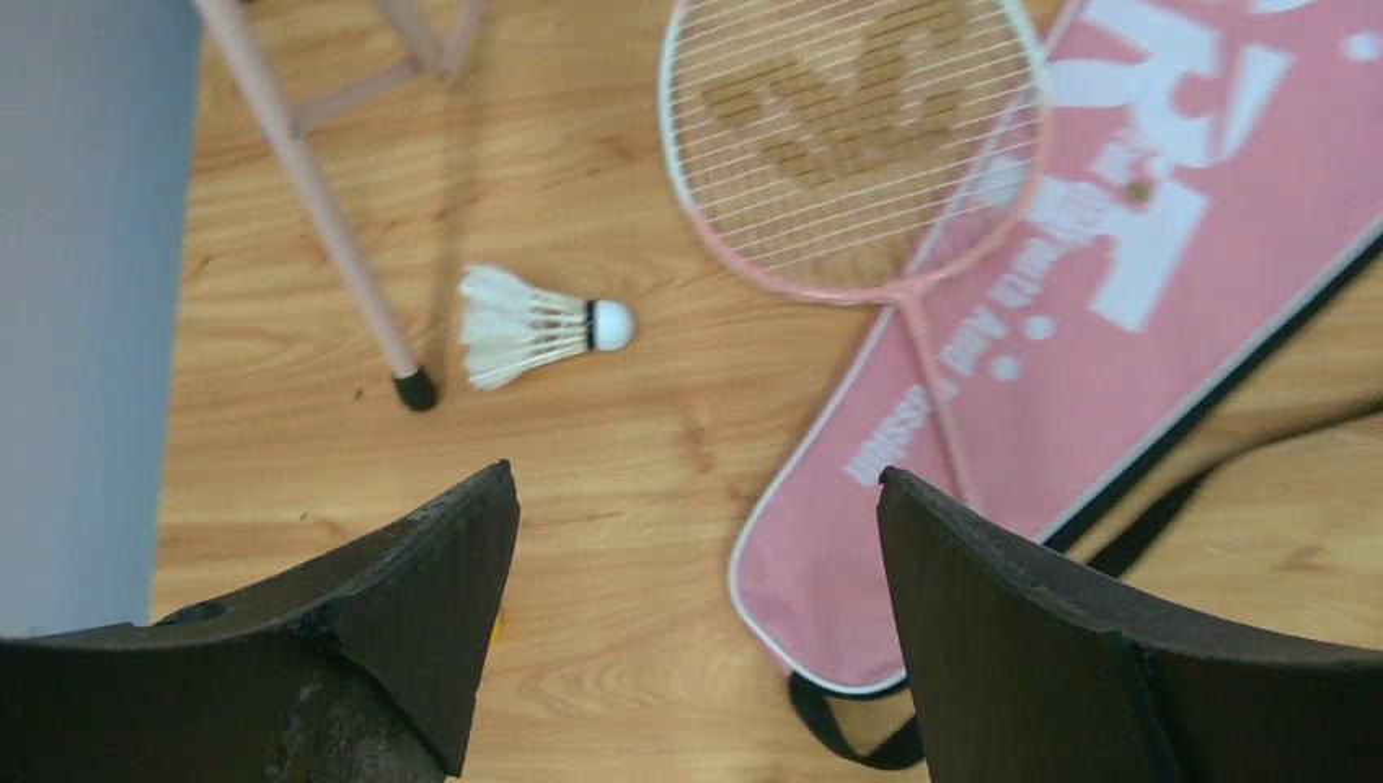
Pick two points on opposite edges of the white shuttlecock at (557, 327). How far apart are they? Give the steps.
Real span ≈ 8.6 cm
Endpoints: (462, 327), (635, 327)
Span in the image = 635 - 462 = 173 px
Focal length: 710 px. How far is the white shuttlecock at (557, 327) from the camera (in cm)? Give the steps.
Distance from the camera = focal length × real span / span in the image = 710 × 8.6 / 173 = 35.3 cm
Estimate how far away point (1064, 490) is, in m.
0.324
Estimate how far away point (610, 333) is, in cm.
36.5
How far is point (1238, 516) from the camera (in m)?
0.322
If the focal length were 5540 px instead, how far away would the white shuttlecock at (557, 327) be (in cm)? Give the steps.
Distance from the camera = focal length × real span / span in the image = 5540 × 8.6 / 173 = 275.4 cm
